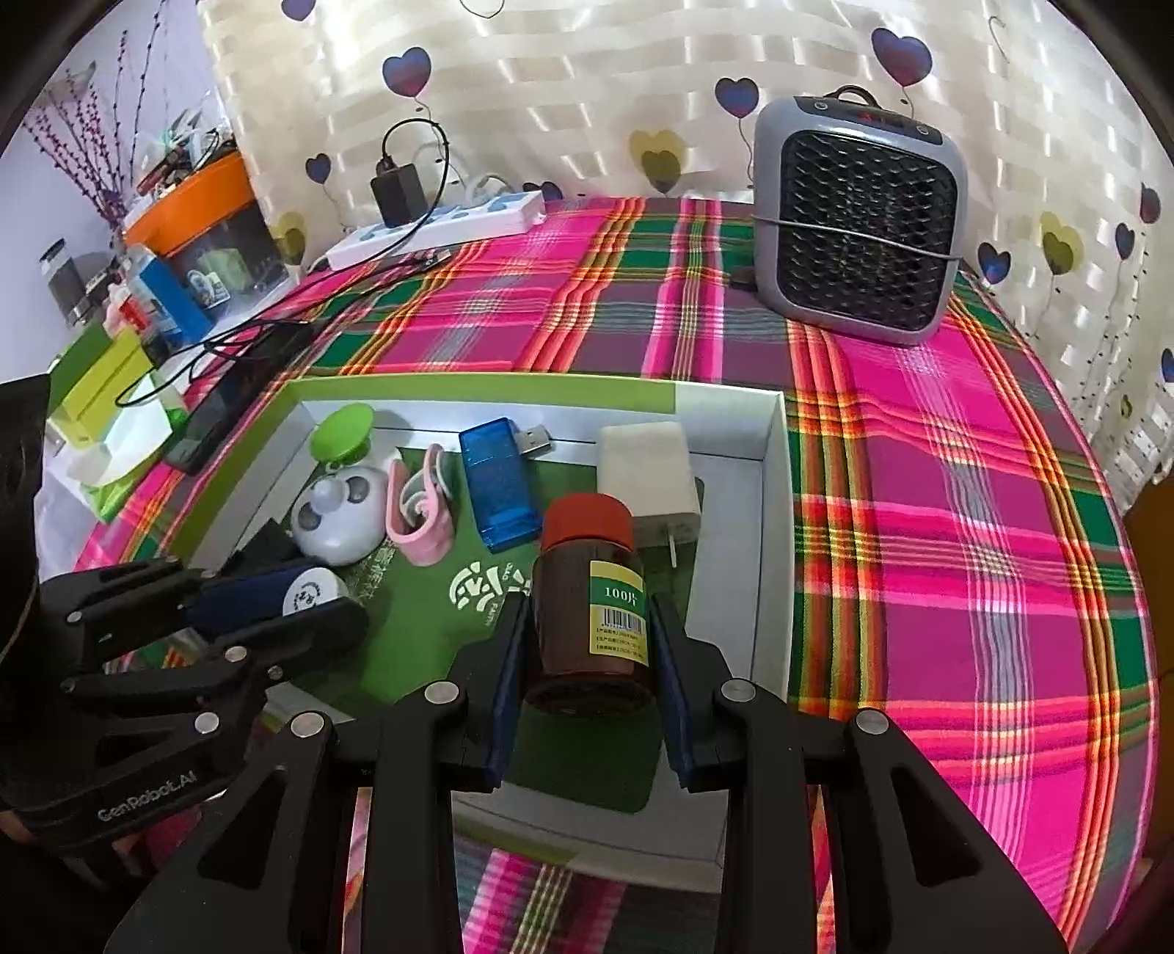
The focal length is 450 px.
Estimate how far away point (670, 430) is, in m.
0.154
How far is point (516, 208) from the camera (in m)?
0.355
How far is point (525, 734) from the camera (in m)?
0.117
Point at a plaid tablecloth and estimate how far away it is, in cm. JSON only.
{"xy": [955, 551], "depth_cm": 12.7}
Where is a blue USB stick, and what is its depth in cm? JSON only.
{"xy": [502, 487], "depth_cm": 15.5}
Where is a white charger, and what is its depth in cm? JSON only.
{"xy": [649, 461], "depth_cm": 14.8}
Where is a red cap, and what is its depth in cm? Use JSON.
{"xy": [588, 522], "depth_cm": 11.8}
